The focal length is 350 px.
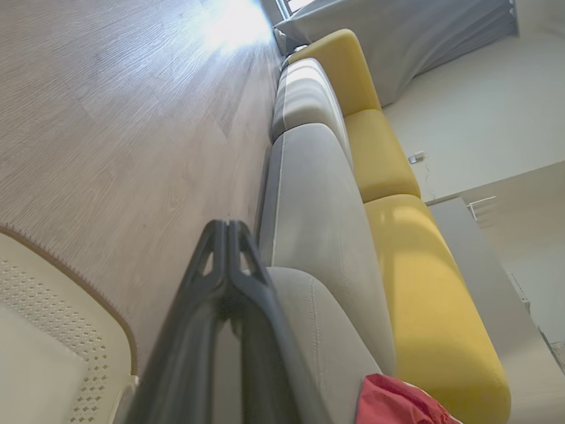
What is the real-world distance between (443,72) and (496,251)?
2.106 metres

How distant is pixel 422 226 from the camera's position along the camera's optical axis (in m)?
1.797

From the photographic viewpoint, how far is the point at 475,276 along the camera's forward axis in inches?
71.43

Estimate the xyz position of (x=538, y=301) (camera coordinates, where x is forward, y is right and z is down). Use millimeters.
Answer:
(1949, 1299, 451)

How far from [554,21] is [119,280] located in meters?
4.400

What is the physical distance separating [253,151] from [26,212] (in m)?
1.187

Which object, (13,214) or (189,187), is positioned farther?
(189,187)

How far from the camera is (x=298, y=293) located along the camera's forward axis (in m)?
0.667

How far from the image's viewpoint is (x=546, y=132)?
242.4 cm

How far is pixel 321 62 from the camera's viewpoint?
280.0cm

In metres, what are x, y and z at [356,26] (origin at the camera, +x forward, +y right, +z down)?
(3.138, 0.665, -1.674)

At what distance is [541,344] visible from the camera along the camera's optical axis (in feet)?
4.866

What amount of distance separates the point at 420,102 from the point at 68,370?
11.349 ft

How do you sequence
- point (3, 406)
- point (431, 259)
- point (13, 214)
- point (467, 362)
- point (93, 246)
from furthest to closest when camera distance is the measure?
point (431, 259), point (467, 362), point (93, 246), point (13, 214), point (3, 406)

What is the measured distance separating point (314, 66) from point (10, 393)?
2.532 metres

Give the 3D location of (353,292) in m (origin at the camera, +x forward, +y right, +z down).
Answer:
(1.005, 0.190, 0.219)

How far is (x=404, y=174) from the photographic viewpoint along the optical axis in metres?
2.114

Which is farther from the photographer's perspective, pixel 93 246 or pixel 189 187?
pixel 189 187

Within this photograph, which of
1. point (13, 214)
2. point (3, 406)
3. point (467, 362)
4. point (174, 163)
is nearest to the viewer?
point (3, 406)

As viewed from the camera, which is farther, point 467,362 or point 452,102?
point 452,102

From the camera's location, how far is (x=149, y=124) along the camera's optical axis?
897 mm

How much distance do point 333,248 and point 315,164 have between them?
487mm

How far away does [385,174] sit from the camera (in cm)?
214.7
